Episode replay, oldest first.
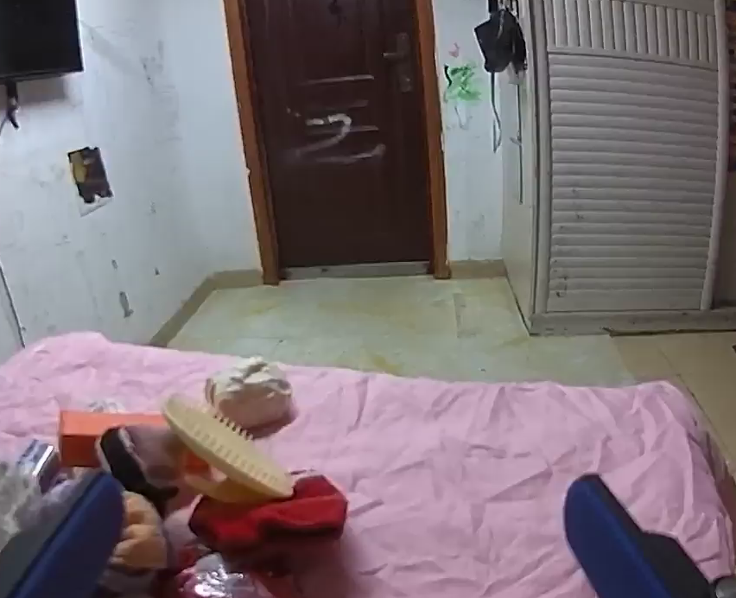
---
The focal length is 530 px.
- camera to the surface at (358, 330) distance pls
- Approx. 2.12 metres.
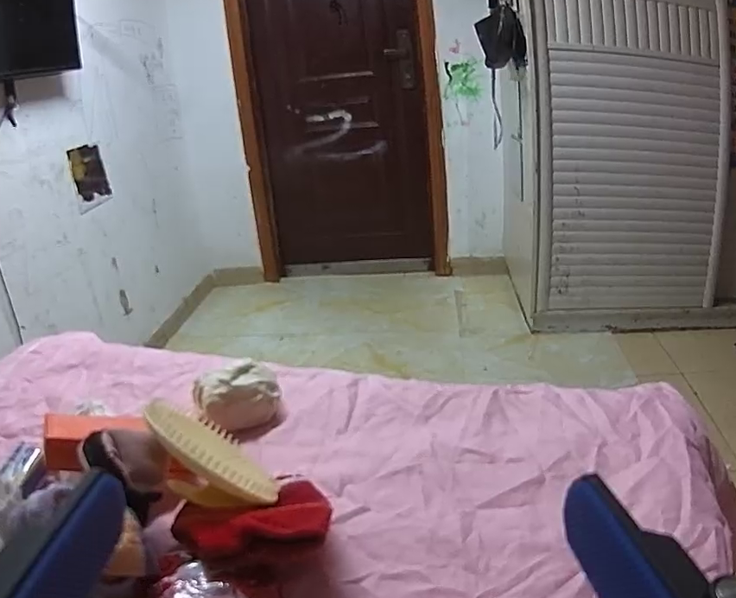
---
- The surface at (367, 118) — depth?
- Approx. 2.33 metres.
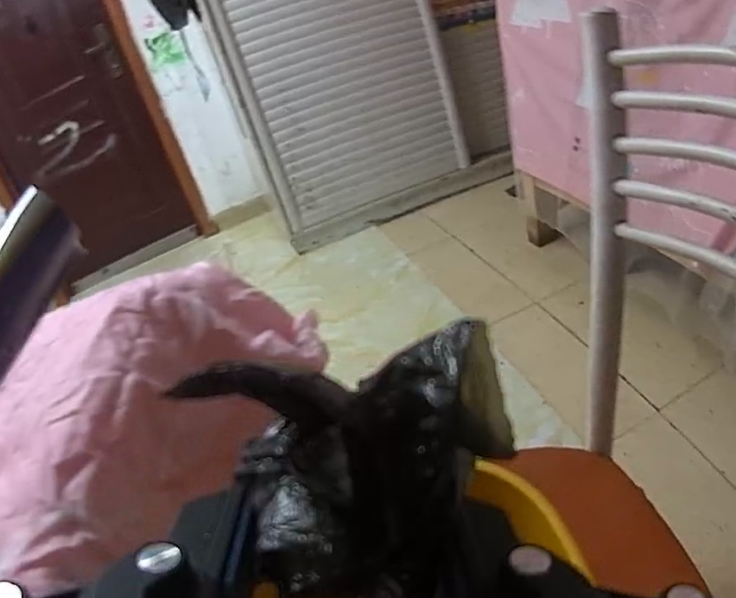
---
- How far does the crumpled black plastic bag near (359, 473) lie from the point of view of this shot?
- Approx. 0.08 metres.
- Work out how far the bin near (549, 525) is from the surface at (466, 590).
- Approx. 0.21 metres.
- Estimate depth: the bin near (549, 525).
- Approx. 0.25 metres.
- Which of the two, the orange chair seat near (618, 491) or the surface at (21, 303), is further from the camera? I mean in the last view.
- The orange chair seat near (618, 491).
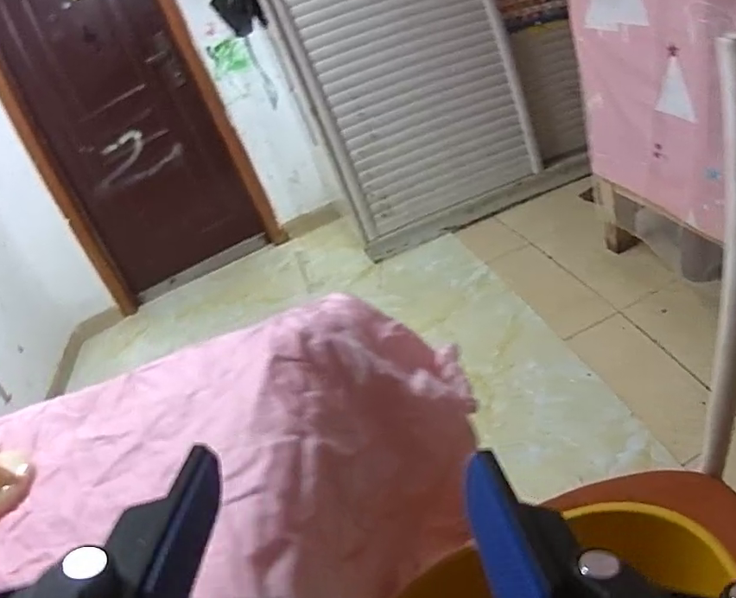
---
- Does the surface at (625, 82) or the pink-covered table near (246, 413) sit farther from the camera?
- The surface at (625, 82).
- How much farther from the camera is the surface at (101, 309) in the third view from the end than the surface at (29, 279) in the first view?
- 0.37 metres.
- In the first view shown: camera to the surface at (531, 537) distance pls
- Approx. 0.23 metres.
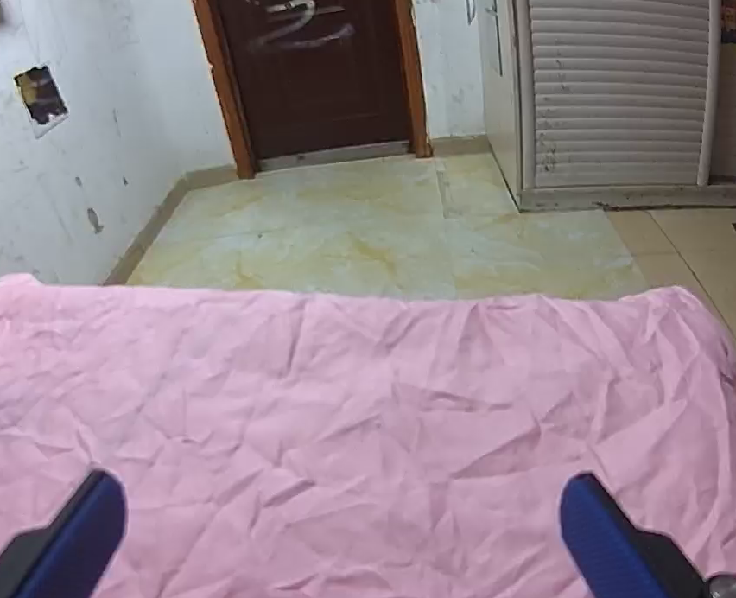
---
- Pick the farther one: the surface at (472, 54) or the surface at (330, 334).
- The surface at (472, 54).
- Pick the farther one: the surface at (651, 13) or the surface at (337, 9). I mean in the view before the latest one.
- The surface at (337, 9).
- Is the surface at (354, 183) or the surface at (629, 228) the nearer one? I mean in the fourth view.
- The surface at (629, 228).
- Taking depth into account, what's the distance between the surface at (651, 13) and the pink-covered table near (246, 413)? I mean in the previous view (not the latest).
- Approx. 1.26 metres.
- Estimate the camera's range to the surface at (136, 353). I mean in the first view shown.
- Approx. 0.43 metres.
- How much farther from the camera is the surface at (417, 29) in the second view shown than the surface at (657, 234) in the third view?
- 1.75 metres.
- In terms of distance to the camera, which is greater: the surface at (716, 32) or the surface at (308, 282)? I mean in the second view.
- The surface at (308, 282).
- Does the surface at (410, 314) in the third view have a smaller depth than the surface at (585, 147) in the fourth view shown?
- Yes.
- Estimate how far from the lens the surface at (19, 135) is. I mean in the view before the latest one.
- Approx. 1.96 metres.
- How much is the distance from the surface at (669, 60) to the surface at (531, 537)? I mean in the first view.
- Approx. 1.86 metres.
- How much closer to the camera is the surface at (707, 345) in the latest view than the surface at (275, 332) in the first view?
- 1.94 metres.
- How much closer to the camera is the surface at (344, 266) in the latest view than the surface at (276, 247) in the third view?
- 0.42 metres.
